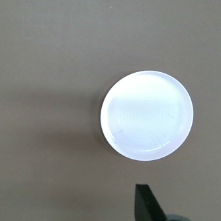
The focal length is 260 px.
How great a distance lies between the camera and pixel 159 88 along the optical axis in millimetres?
528

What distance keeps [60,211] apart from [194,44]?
456 mm

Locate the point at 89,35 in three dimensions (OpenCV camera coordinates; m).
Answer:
(-0.041, -0.147, 0.497)

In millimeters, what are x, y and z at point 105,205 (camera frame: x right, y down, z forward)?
(-13, 211, 582)

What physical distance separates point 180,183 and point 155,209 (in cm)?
49.5

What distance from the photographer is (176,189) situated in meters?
0.591

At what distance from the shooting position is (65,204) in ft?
1.876

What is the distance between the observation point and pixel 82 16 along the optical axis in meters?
0.488

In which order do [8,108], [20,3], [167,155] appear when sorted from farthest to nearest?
[167,155]
[8,108]
[20,3]

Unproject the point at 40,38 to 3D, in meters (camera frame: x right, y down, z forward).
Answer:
(-0.138, -0.142, 0.488)

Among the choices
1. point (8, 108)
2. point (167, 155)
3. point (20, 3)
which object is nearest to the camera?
point (20, 3)

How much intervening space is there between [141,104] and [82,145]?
0.496 feet

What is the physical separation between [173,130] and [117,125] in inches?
4.61

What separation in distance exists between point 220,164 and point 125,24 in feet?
1.184

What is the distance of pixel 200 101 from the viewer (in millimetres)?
551

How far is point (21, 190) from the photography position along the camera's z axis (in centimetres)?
55.4

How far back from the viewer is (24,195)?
0.557 meters

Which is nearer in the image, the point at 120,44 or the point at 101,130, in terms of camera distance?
the point at 120,44

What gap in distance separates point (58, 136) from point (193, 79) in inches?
11.90

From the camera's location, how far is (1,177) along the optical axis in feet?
1.779

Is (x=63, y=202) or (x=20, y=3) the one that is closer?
(x=20, y=3)

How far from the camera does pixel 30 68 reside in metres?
0.498
